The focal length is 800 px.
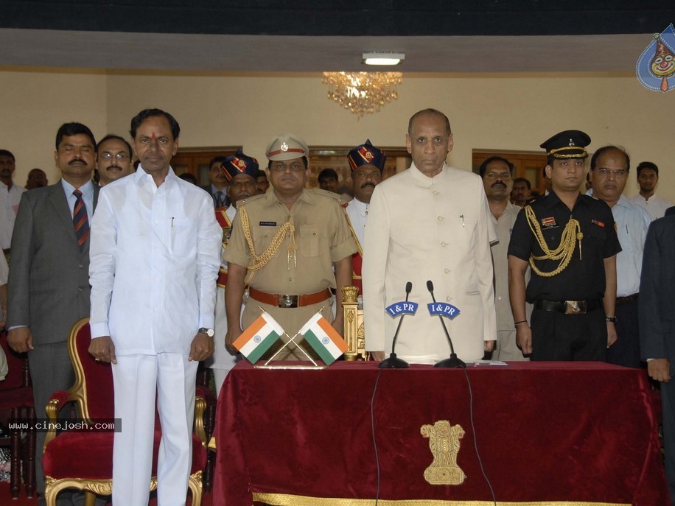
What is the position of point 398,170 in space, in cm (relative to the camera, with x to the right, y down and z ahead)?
(89, -121, 1174)

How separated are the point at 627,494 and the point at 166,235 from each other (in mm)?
2242

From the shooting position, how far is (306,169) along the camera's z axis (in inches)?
181

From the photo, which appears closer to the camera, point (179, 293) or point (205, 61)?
point (179, 293)

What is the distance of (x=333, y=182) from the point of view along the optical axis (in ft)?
28.4

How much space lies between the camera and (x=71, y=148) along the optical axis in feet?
14.9

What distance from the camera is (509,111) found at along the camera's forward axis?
1153 centimetres

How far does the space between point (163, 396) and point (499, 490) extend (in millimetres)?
1502

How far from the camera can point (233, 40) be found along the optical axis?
6155mm

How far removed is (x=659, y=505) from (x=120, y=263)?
2.48 m

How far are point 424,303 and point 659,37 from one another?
3646mm

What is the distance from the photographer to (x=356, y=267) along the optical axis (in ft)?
17.0

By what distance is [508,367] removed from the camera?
11.0 ft

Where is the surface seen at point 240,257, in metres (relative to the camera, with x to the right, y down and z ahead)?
(-0.53, 0.02, 4.39)

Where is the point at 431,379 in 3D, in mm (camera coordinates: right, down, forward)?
(386, 520, 3278)

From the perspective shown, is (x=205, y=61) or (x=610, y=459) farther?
(x=205, y=61)

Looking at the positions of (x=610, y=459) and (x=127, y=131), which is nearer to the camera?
(x=610, y=459)

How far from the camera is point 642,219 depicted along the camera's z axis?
17.3ft

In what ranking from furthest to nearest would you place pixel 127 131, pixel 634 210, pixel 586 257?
pixel 127 131, pixel 634 210, pixel 586 257

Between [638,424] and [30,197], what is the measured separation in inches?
130

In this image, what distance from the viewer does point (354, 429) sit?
3.29m

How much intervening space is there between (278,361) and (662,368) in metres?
2.05

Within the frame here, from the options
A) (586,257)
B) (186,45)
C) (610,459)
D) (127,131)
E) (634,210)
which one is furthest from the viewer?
(127,131)
